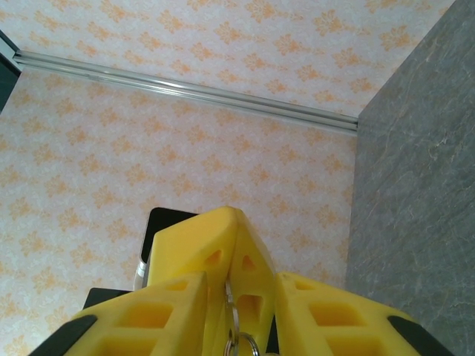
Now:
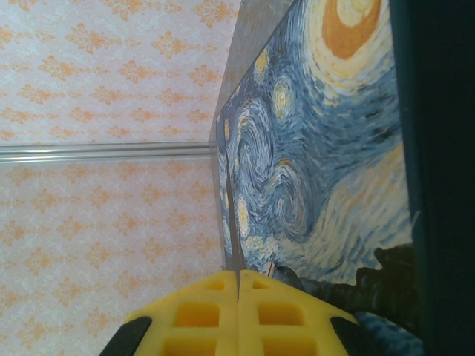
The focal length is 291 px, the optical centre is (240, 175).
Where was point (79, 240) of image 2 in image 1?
[216, 177]
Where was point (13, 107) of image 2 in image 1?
[203, 43]
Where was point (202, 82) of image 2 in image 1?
[389, 47]
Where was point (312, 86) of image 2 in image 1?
out of view
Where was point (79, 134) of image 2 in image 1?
[240, 82]
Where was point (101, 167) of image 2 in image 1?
[247, 118]
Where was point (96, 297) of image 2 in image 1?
hidden
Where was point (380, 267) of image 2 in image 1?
out of view
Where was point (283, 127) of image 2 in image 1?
out of view
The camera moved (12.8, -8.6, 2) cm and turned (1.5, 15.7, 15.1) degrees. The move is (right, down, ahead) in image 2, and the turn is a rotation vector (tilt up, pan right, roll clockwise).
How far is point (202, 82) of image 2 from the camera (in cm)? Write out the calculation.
Same point in image 1: (389, 47)
Lens distortion: small
Corrected for the turn = (389, 47) rotated by (-1.5, -15.7, -15.1) degrees = (266, 44)
Shift in x = 266 - 202 = 64 px
Pixels from centre = 266 - 240 = 26 px
Depth = (focal length * move right - pixels from centre * move ahead) / shift = (291 * 12.8 - 26 * 2) / 64 = (3724.8 - 52) / 64 = 3672.8 / 64 = 57.4 cm
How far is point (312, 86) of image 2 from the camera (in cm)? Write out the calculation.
Same point in image 1: out of view, so can't triangulate
Estimated depth: about 8.7 cm
